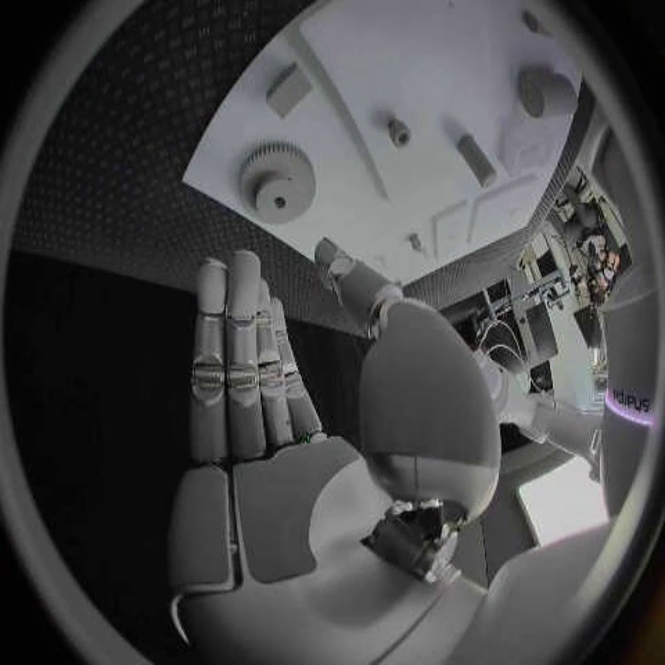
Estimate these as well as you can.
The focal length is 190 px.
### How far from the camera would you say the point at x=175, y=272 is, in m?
0.180 m

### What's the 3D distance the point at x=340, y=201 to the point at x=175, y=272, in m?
0.206 m

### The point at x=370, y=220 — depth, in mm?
196 mm

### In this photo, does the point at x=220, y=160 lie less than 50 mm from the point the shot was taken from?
no

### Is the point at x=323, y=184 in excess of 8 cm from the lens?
yes

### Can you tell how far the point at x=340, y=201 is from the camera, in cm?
16.5 cm

